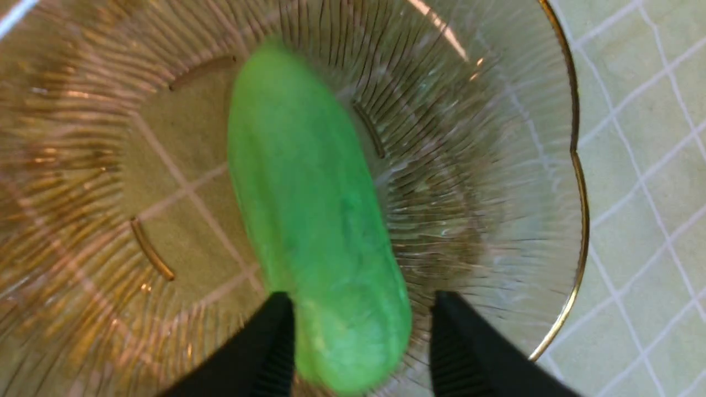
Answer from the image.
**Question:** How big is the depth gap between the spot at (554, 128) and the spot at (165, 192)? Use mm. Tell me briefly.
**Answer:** Roughly 74 millimeters.

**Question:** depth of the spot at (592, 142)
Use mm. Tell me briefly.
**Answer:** Looks like 266 millimeters.

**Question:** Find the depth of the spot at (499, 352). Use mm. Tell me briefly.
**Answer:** Roughly 87 millimeters from the viewpoint.

